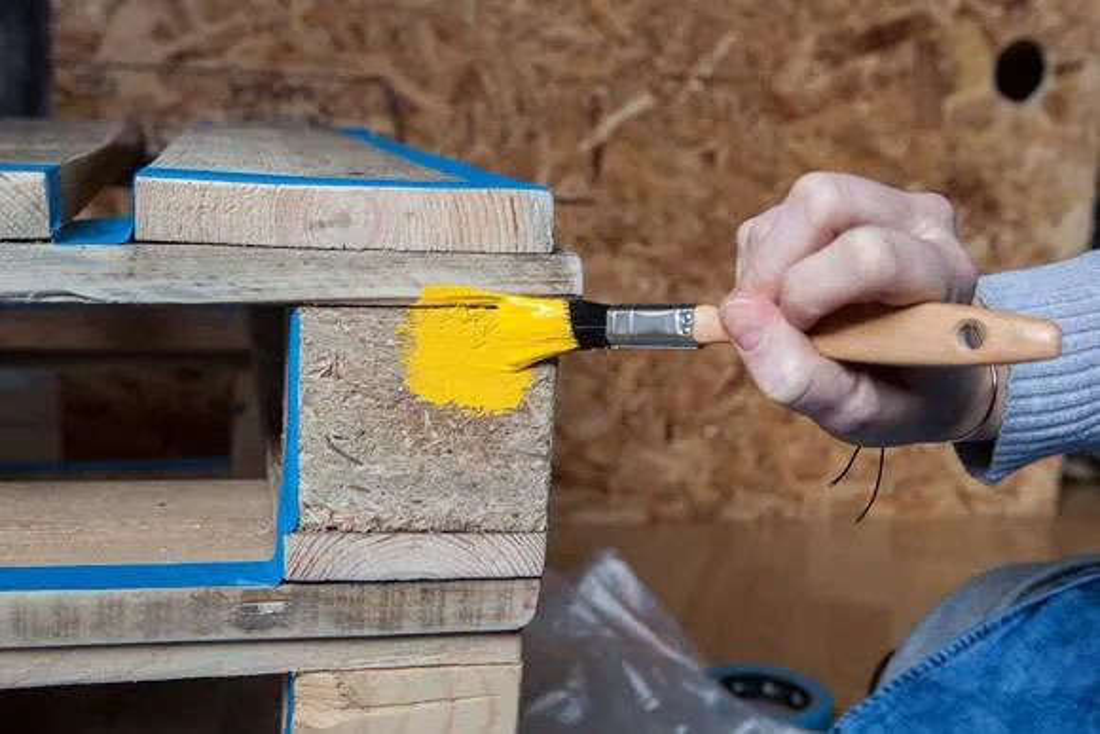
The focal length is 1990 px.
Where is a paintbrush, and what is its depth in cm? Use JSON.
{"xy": [704, 327], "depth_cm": 69.6}
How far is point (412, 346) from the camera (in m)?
0.716
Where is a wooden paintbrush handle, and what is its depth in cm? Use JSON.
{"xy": [920, 334], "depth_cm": 65.3}
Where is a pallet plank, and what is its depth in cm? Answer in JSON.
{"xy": [332, 194], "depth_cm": 70.6}
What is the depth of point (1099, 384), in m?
0.797
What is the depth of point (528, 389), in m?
0.728
